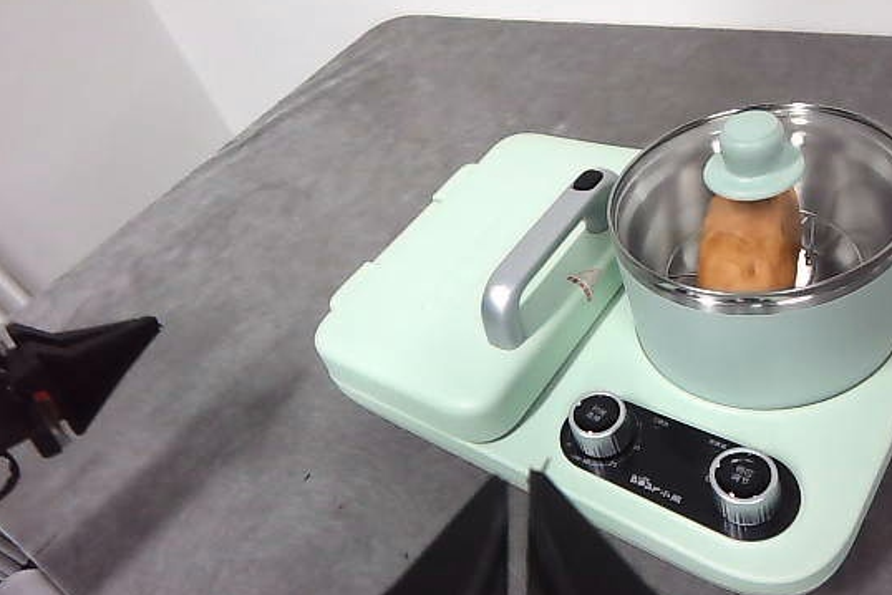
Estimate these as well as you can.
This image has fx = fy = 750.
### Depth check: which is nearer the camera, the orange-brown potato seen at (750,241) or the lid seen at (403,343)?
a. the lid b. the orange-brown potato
b. the orange-brown potato

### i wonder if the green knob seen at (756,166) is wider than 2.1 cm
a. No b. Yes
b. Yes

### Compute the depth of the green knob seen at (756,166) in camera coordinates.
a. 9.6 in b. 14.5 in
b. 14.5 in

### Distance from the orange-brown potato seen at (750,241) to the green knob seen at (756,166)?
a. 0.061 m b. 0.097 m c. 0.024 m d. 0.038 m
d. 0.038 m

